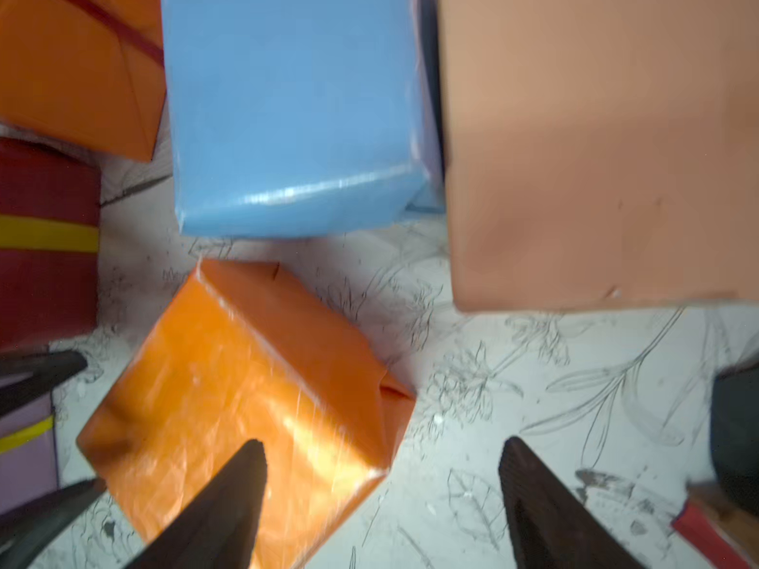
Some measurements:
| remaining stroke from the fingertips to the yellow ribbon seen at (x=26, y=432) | 4.9 inches |
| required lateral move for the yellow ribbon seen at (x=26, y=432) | left |
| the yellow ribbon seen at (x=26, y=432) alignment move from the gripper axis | left by 11.9 inches, then down by 5.8 inches |
